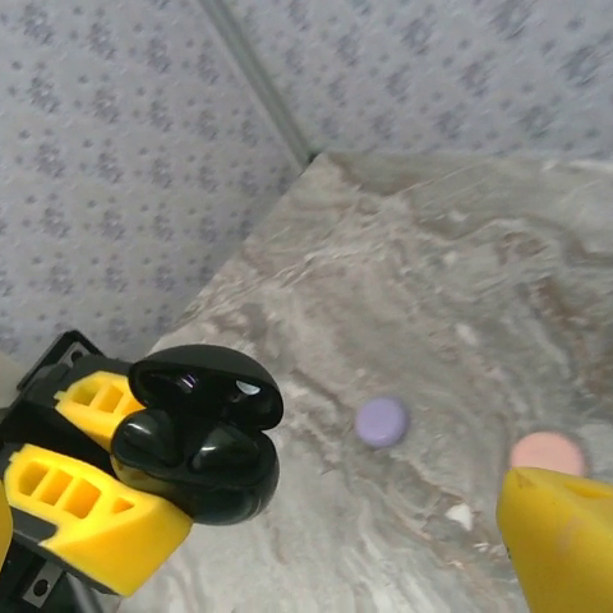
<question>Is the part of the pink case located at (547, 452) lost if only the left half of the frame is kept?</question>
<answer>yes</answer>
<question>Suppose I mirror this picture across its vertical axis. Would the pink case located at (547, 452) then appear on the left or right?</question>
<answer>left</answer>
